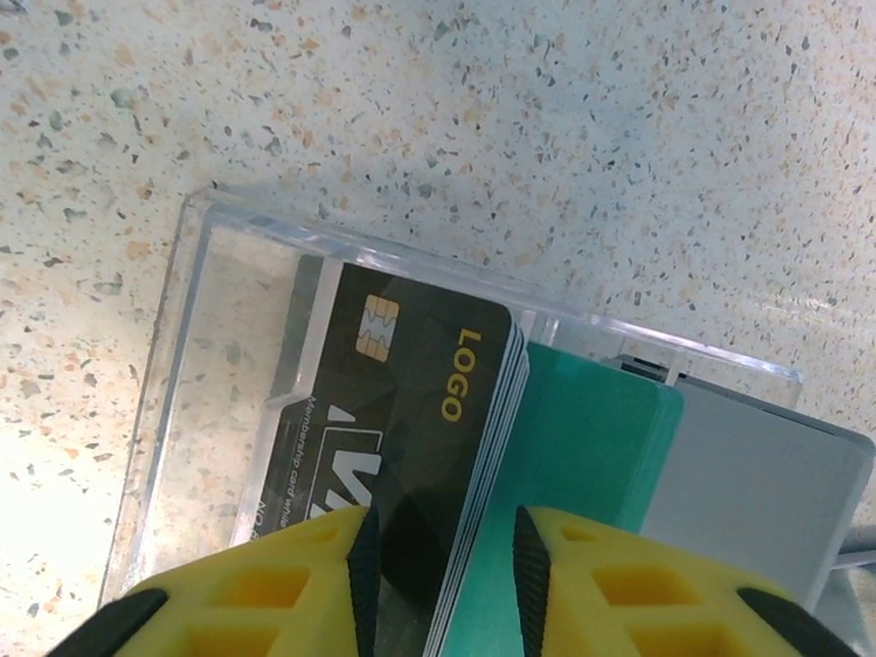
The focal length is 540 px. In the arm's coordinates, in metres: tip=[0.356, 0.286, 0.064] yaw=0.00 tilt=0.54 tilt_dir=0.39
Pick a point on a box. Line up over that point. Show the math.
Box: at (226, 315)
Going straight down, the gripper lands at: (447, 533)
Error right in the picture ~ -0.027 m
Error up in the picture ~ 0.032 m
Picture right, in the arm's axes = (cos(yaw), sin(yaw)) = (cos(0.00), sin(0.00)) = (1.000, 0.000)
Picture up, in the arm's axes = (-sin(yaw), cos(yaw)) = (0.000, 1.000)
Move = error right * picture right + error up * picture up = -0.027 * (1.000, 0.000) + 0.032 * (0.000, 1.000) = (-0.027, 0.032) m
Target = tip + move = (0.356, 0.286) + (-0.027, 0.032) = (0.329, 0.318) m
Distance to move = sqrt((-0.027)**2 + 0.032**2) = 0.042 m
Lined up to begin with (within 0.02 m)? 0.042 >= 0.02, so no
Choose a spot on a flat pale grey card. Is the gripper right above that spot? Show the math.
Flat pale grey card: at (753, 486)
Going straight down, the gripper lands at: (447, 533)
Error right in the picture ~ 0.062 m
Error up in the picture ~ -0.002 m
Picture right, in the arm's axes = (cos(yaw), sin(yaw)) = (cos(0.00), sin(0.00)) = (1.000, 0.000)
Picture up, in the arm's axes = (-sin(yaw), cos(yaw)) = (0.000, 1.000)
Move = error right * picture right + error up * picture up = 0.062 * (1.000, 0.000) + (-0.002) * (0.000, 1.000) = (0.062, -0.002) m
Target = tip + move = (0.356, 0.286) + (0.062, -0.002) = (0.418, 0.284) m
Distance to move = sqrt(0.062**2 + (-0.002)**2) = 0.062 m
Lined up (within 0.02 m)? 0.062 >= 0.02, so no
